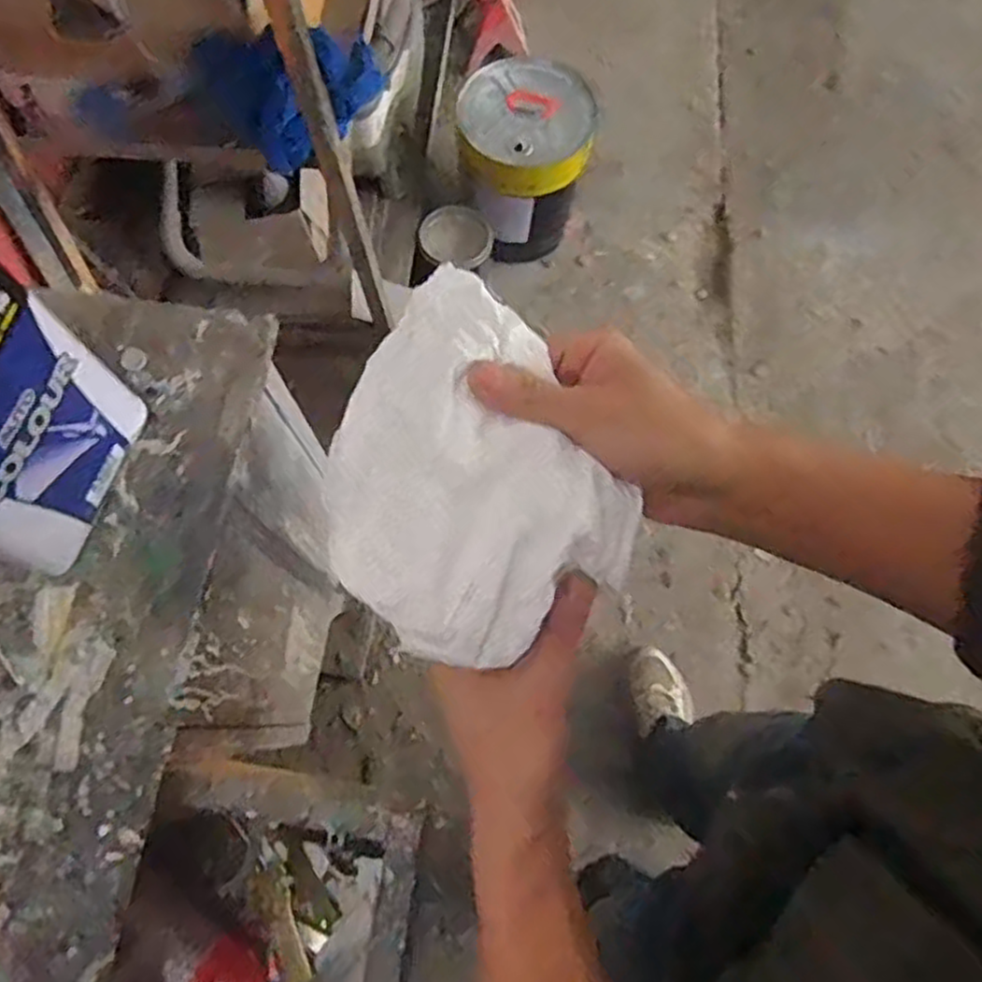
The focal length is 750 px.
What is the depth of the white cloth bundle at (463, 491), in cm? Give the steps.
Edge pixels: (384, 339), (617, 588)
True size ≈ 15.7 cm
Size in the image = √((617 - 384)² + (588 - 339)²) = 341 px
Depth = focal length · true size / size in the image = 750 · 15.7 / 341 = 34.5 cm
